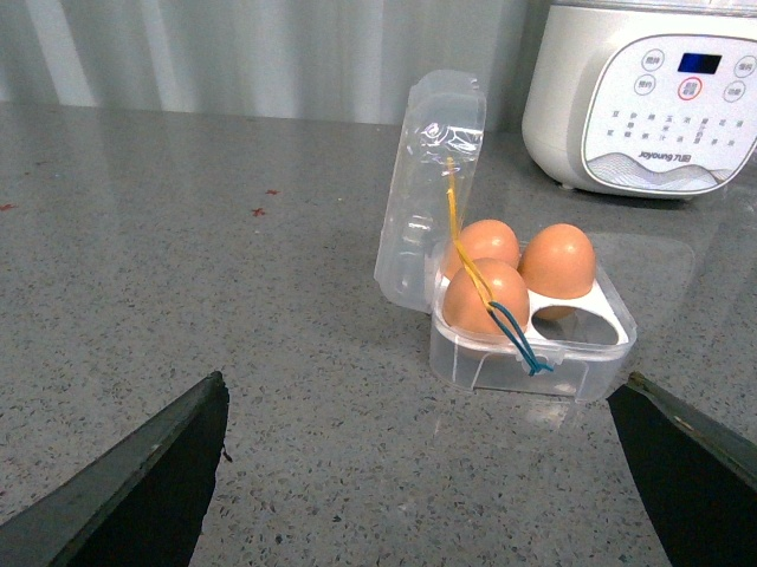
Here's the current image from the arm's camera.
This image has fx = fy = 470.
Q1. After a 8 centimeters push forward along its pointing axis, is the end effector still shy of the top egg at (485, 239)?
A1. yes

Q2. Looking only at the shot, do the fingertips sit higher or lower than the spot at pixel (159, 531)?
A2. higher

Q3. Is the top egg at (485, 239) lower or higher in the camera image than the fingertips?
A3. higher

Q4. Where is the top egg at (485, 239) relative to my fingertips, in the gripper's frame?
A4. right: 4.9 centimeters, down: 3.3 centimeters, forward: 15.6 centimeters

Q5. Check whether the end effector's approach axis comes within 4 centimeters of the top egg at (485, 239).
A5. no

